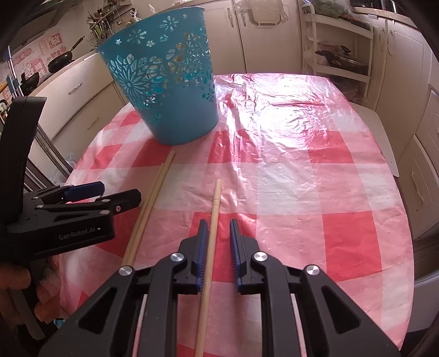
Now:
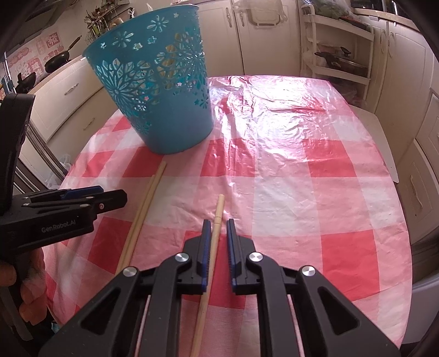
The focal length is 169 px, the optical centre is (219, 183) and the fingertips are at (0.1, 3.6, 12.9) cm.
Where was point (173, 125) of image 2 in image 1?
[181, 117]
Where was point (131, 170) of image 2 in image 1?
[140, 160]
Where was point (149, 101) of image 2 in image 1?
[159, 94]
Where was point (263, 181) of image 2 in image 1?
[266, 167]
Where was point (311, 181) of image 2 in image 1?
[311, 167]
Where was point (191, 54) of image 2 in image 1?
[199, 51]
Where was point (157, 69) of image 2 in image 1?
[168, 64]
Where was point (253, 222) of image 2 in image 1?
[258, 202]
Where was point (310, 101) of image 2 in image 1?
[310, 96]
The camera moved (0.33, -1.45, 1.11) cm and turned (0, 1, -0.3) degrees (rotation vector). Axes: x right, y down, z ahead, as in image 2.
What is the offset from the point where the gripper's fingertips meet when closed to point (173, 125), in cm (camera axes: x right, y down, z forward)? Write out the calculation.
Match in image 1: (181, 117)
Lens distortion: small
Without the rotation = (181, 117) rotated by (0, -1, 0.3) degrees = (178, 117)
Shift in y = 117 - 125 = -8 px, too small to triangulate
Estimated depth ~ 16.8 cm
Right of the camera ~ -4.9 cm
Down from the camera ~ -6.2 cm
From the fingertips = (right, down, depth) - fingertips = (-4.9, -6.2, 16.8) - (0.1, 3.6, 12.9) = (-5.0, -9.8, 3.9) cm
Would the fingertips close on that exact spot? no
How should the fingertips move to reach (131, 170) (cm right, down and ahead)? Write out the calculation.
Match in image 1: (140, 160)
Lens distortion: significant, but it mostly cancels in the depth
Without the rotation = (140, 160) rotated by (0, -1, 0.3) degrees = (136, 159)
Shift in y = 159 - 170 = -11 px
Pixels from centre = 159 - 183 = -24 px
Depth = (focal length * move down - pixels from centre * move ahead) / shift = (169 * (-1.45) - (-24) * 1.11) / (-11) = (-245.05 - (-26.64)) / (-11) = -218.41 / (-11) = 19.9 cm
Right of the camera ~ -11.6 cm
Down from the camera ~ -1.8 cm
From the fingertips = (right, down, depth) - fingertips = (-11.6, -1.8, 19.9) - (0.1, 3.6, 12.9) = (-11.7, -5.4, 7.0) cm
Would the fingertips close on that exact spot? no
